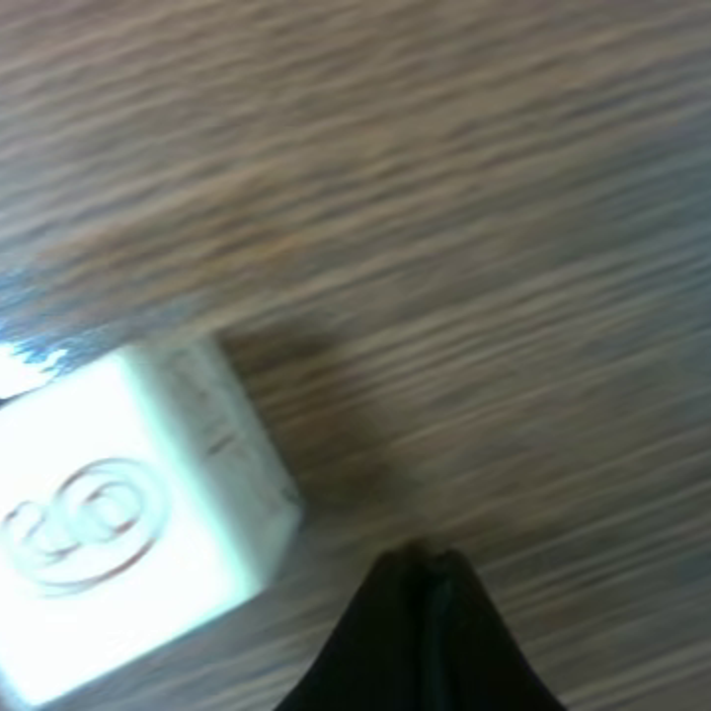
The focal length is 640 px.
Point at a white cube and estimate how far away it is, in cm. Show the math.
Position in the image: (97, 512)
Edge pixels: (35, 391), (163, 643)
Size in pixels = √((163 - 35)² + (643 - 391)²) = 283 px
Physical size ≈ 3.0 cm
Distance = focal length · physical size / size in pixels = 640 · 3.0 / 283 = 6.8 cm
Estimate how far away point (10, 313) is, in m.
0.094
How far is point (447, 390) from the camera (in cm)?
9.8
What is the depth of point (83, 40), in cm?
9.2
